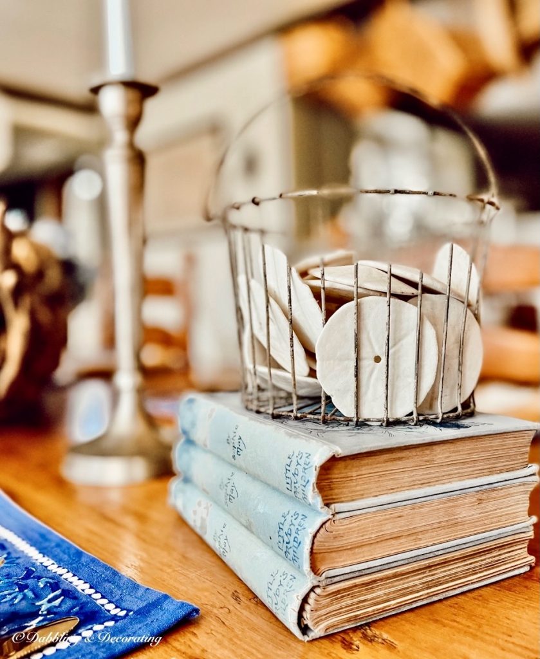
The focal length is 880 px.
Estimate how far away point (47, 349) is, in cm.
76.8
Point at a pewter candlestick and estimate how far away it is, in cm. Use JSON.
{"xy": [125, 223], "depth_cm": 67.3}
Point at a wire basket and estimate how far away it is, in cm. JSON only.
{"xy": [366, 307], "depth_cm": 45.3}
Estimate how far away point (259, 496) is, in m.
0.449
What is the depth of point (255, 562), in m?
0.440
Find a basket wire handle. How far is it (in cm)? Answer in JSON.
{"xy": [376, 80], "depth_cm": 58.5}
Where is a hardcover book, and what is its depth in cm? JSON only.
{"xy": [358, 587], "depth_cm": 41.5}
